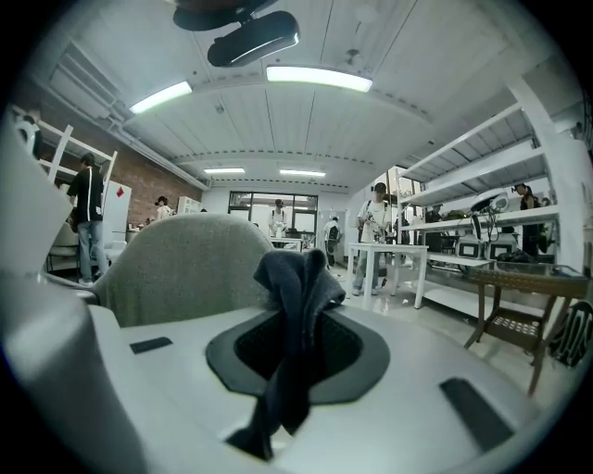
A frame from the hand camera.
The surface at <410, 132> appears at a camera distance of 1.90 meters.
As the crow flies, the surface at <265, 130> to the surface at <344, 163> is 2.06 meters.
Compared with the surface at <352, 166>, the surface at <266, 180> is farther from the lens by 1.46 meters.
As the crow flies, the surface at <352, 166> to the surface at <286, 127> is 1.94 meters.
The direct distance between the surface at <410, 132> and the surface at <266, 180> works out to 4.42 meters.
Between the surface at <344, 163> and the surface at <286, 127>, the object deeper in the scene is the surface at <344, 163>.
In this image, the depth of the surface at <359, 176> is roughly 4.06 meters.
The estimated depth of the surface at <265, 130> from the camera is 2.40 meters.
